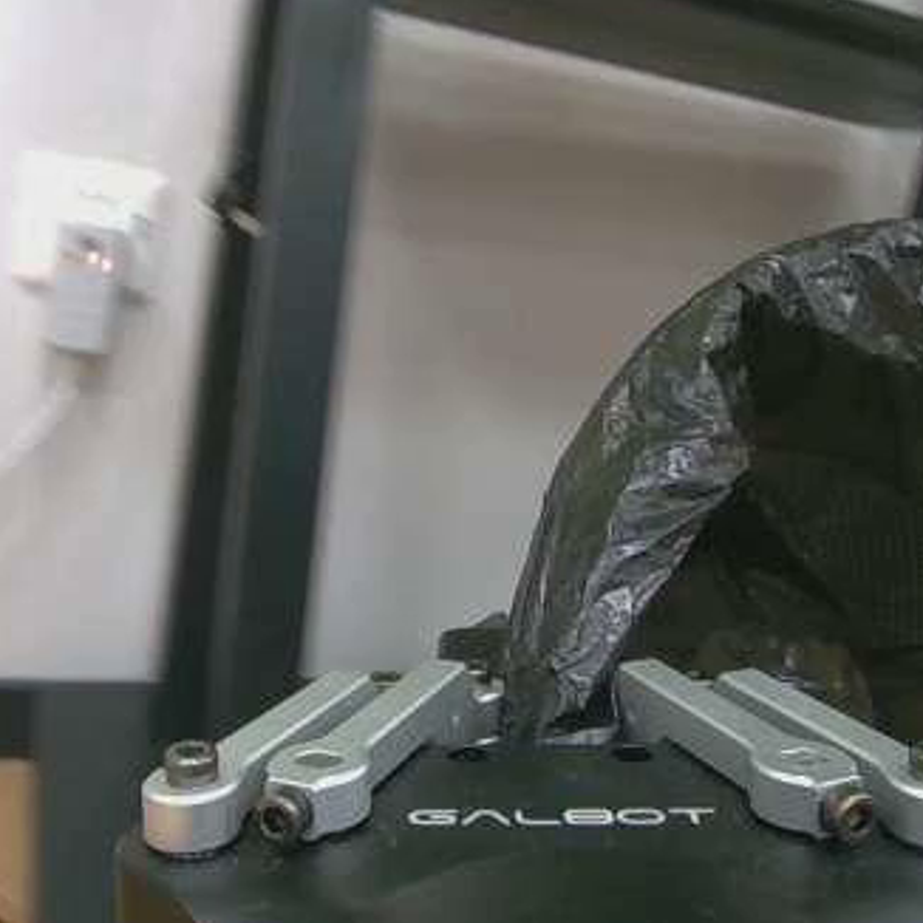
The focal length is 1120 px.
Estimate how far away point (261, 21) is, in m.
0.609
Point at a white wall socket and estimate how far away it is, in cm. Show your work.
Position in the image: (63, 191)
Endpoints: (16, 214), (160, 231)
Size in pixels = √((160 − 16)² + (231 − 214)²) = 145 px
Real size ≈ 9.2 cm
Distance from the camera = focal length × real size / size in pixels = 1120 × 9.2 / 145 = 71.1 cm
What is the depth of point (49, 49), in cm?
71.1
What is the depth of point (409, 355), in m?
0.833
